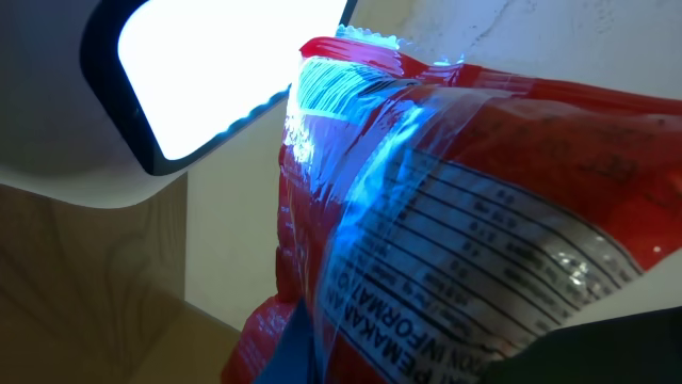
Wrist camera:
Q1. Depth-wise, the surface at (134, 281) or the surface at (184, 93): which comes first? Answer in JSON.
A1. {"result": "surface at (184, 93)"}

Q2. Pick the farther one: the surface at (312, 320) or the surface at (148, 326). Answer in JSON.
A2. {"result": "surface at (148, 326)"}

Q3. From the camera's point of view, is the surface at (157, 163) more than 200 millimeters away? Answer in JSON.
A3. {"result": false}

